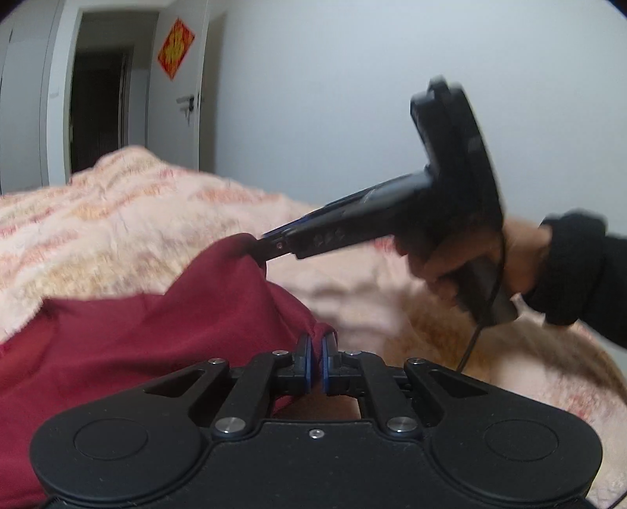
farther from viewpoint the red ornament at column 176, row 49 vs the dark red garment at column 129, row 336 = red ornament
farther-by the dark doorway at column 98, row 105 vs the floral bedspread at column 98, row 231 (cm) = 209.9
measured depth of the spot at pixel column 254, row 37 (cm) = 156.7
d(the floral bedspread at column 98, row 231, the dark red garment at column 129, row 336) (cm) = 33.3
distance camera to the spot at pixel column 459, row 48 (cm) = 89.2
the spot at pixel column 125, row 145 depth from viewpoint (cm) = 295.4
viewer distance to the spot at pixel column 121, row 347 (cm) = 16.8
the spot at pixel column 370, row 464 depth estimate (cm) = 5.0
